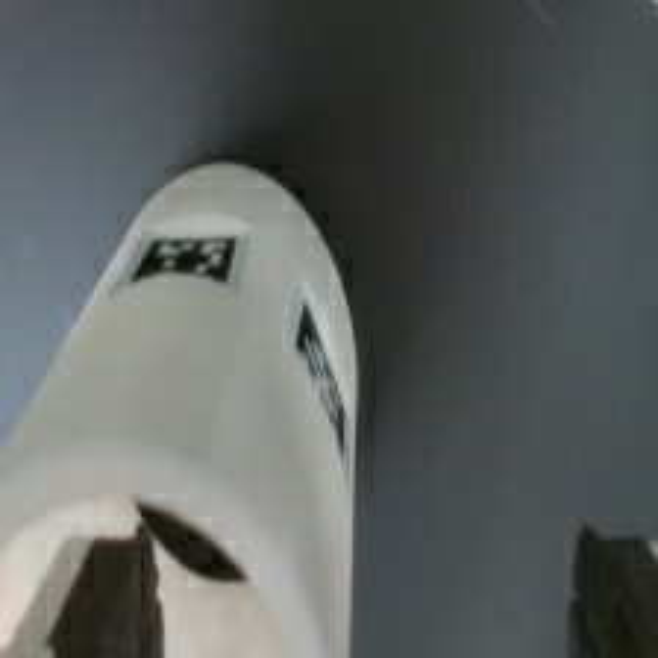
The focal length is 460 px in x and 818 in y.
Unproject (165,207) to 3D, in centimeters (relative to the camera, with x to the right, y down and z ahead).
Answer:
(-4.7, -1.8, 13.0)

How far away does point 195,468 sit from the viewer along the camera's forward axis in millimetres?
68

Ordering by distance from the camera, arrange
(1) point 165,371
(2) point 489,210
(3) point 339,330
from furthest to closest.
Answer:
(2) point 489,210, (3) point 339,330, (1) point 165,371

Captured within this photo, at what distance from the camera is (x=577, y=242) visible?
16.3 centimetres

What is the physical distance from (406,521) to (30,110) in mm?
147

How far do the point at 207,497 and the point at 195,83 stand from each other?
4.02 inches

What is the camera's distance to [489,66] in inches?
6.04

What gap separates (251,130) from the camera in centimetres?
15.0

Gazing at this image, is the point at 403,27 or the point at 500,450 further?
the point at 500,450

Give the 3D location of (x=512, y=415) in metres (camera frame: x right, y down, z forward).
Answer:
(0.065, 0.019, 0.170)

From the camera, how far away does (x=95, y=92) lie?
14.6 centimetres

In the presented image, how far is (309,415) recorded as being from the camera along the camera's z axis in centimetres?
9.5

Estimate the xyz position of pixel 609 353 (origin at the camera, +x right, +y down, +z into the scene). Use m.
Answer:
(0.100, 0.006, 0.169)

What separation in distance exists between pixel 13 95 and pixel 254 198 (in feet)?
0.260

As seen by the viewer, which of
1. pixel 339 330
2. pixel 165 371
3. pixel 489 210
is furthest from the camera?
pixel 489 210

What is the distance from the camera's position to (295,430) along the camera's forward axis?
0.288 feet

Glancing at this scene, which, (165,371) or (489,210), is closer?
(165,371)

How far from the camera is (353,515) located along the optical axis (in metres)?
0.171

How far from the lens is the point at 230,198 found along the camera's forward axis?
130 mm

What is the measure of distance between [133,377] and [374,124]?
99 mm

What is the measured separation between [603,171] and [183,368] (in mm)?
148

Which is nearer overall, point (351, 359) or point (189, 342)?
point (189, 342)
